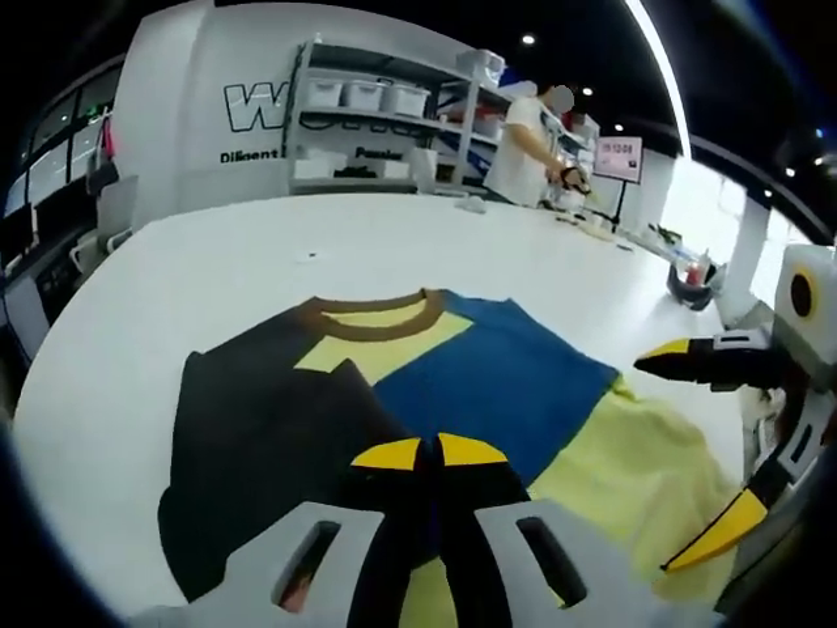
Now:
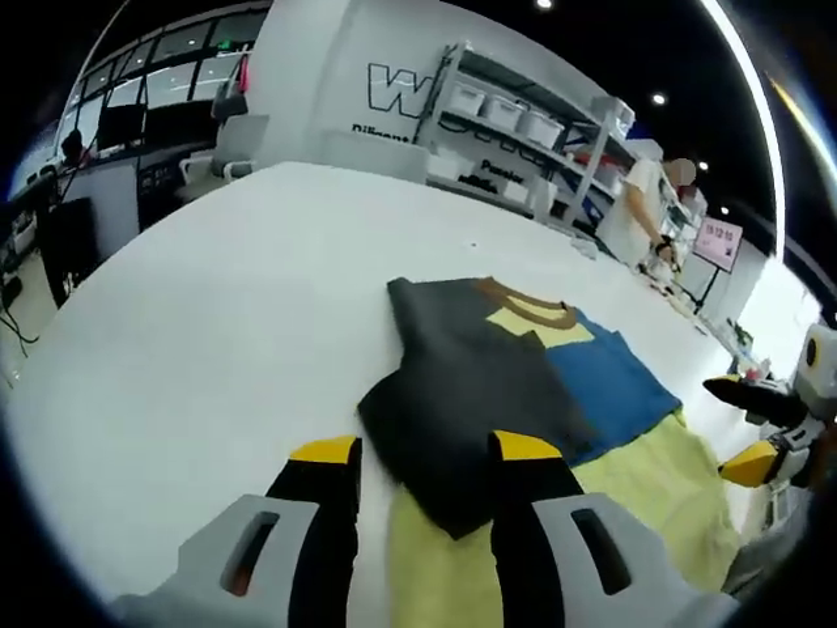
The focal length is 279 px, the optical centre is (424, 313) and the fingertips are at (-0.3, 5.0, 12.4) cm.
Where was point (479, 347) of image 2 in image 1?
[275, 414]
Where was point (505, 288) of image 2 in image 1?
[335, 304]
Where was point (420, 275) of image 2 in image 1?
[241, 324]
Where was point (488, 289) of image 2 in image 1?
[306, 318]
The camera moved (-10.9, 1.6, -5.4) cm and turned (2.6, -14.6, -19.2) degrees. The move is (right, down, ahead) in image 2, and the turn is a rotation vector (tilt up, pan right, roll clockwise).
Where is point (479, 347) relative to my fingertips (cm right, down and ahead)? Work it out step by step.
In image 1: (275, 414)
Lens distortion: too large to triangulate
Depth ≈ 20.5 cm
Right of the camera = (x - centre x) × depth / focal length = (479 - 424) × 20.5 / 279 = 4.0 cm
Down from the camera = (y - centre y) × depth / focal length = (347 - 313) × 20.5 / 279 = 2.5 cm
Offset = (right, down, depth) - fingertips = (4.0, 2.5, 20.5) - (-0.3, 5.0, 12.4) = (4.3, -2.5, 8.1) cm
Between the fingers? no
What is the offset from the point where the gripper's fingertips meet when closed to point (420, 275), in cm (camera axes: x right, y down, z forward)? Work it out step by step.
In image 1: (241, 324)
Lens distortion: too large to triangulate
Depth ≈ 29.4 cm
Right of the camera = (x - centre x) × depth / focal length = (420 - 424) × 29.4 / 279 = -0.4 cm
Down from the camera = (y - centre y) × depth / focal length = (275 - 313) × 29.4 / 279 = -4.0 cm
Offset = (right, down, depth) - fingertips = (-0.4, -4.0, 29.4) - (-0.3, 5.0, 12.4) = (-0.1, -9.0, 17.0) cm
Between the fingers? no
